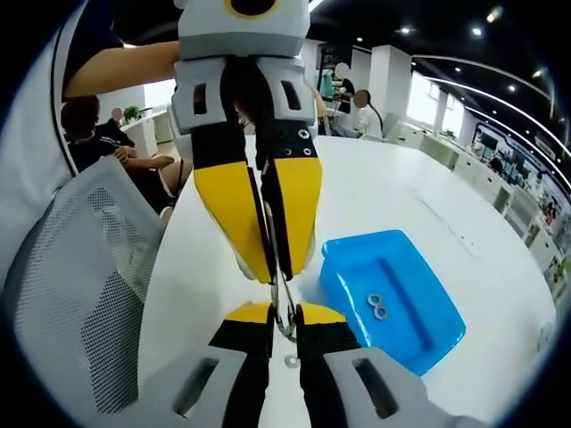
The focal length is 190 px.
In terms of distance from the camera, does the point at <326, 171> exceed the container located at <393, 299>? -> yes
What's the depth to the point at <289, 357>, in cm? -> 14.5 cm
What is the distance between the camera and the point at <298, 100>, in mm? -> 85 mm
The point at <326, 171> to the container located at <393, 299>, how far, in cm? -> 35.5 cm
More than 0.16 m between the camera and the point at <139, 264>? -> yes
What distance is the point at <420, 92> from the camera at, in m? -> 3.189 m
